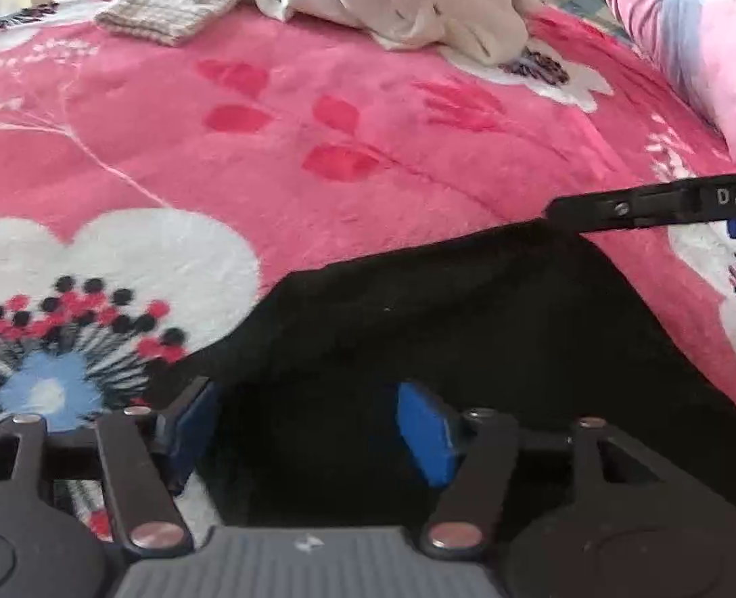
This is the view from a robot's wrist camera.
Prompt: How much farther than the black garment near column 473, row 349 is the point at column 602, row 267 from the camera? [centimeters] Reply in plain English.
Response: The point at column 602, row 267 sits deeper in the scene than the black garment near column 473, row 349, by 5.0 centimeters.

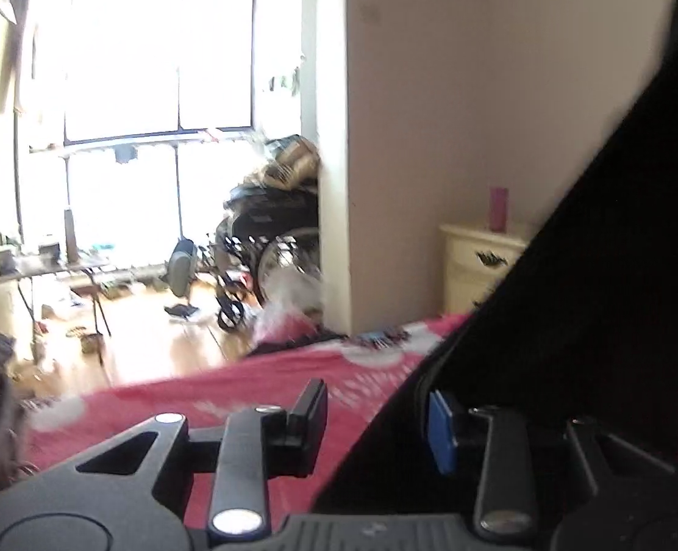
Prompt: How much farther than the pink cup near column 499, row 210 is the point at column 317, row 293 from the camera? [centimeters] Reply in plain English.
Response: The point at column 317, row 293 sits deeper in the scene than the pink cup near column 499, row 210, by 45.8 centimeters.

